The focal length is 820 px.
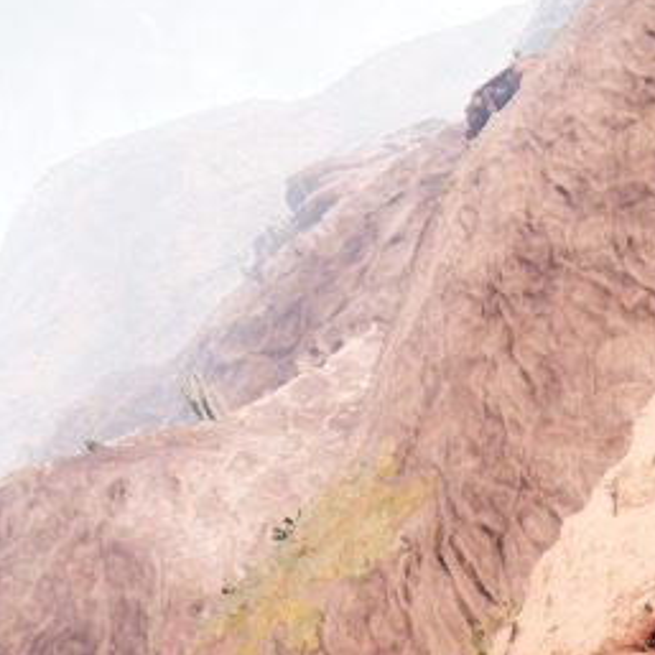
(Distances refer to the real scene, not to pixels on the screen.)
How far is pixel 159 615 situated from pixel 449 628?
1709 centimetres

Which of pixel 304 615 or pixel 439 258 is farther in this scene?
pixel 439 258

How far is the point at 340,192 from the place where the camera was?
213 ft

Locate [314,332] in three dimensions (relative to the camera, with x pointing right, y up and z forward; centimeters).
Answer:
(-103, 7, 5733)

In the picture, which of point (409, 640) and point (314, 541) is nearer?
point (409, 640)

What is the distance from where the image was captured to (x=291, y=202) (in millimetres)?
71037

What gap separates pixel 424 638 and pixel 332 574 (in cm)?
208

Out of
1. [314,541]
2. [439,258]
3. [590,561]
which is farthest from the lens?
[439,258]

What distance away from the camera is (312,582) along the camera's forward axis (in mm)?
13786

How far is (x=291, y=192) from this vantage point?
69.8m

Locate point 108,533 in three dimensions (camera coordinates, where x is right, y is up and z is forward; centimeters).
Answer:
(-787, -703, 3013)

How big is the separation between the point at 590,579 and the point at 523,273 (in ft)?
34.6

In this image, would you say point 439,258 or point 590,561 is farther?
point 439,258

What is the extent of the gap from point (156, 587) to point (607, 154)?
20.4 m

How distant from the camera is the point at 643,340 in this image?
1197cm

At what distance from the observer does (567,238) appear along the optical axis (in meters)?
14.3

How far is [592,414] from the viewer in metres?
12.0

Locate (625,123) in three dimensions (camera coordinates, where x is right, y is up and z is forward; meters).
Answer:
(5.14, 3.61, 14.07)

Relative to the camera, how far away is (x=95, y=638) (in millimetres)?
26435

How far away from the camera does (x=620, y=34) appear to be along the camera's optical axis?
48.7ft

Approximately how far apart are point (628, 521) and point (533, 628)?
80cm

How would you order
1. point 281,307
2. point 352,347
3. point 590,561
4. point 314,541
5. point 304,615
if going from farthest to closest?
point 281,307 → point 352,347 → point 314,541 → point 304,615 → point 590,561

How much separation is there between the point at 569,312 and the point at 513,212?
3341mm
